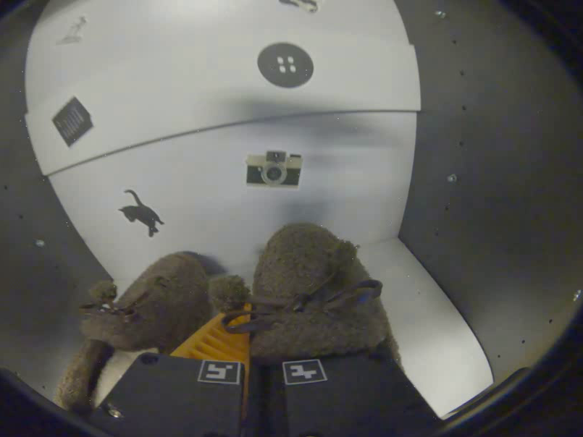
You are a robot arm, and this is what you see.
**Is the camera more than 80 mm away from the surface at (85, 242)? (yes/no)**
yes

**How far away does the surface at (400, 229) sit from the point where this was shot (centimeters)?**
About 24.2 cm.

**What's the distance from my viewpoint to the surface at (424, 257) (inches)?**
Depth: 8.0 in.

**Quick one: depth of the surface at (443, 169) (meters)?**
Estimated at 0.156 m.

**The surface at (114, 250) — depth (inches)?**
I'd say 7.3 in.

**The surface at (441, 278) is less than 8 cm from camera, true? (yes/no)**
no

